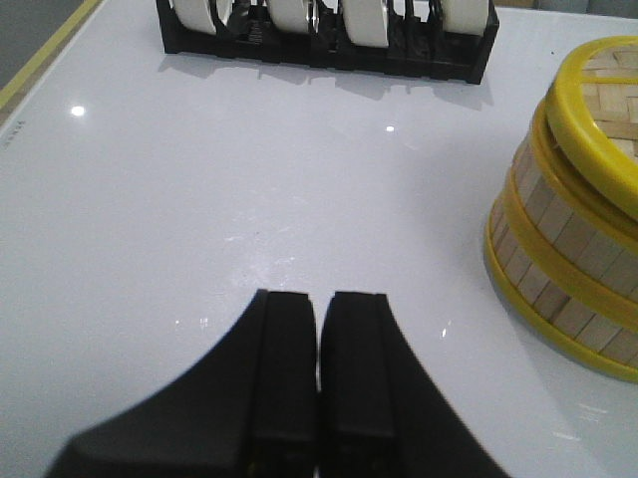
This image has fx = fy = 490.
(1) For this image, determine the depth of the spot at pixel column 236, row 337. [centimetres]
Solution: The depth is 9.2 cm.
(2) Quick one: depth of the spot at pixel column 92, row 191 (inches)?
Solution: 18.1 in from the camera.
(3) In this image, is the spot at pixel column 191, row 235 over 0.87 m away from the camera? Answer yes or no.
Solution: No.
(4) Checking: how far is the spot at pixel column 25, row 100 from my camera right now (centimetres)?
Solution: Looks like 54.9 cm.
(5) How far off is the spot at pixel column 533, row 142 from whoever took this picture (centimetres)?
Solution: About 35.1 cm from the camera.
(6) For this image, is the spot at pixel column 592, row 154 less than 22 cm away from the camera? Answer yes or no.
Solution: No.
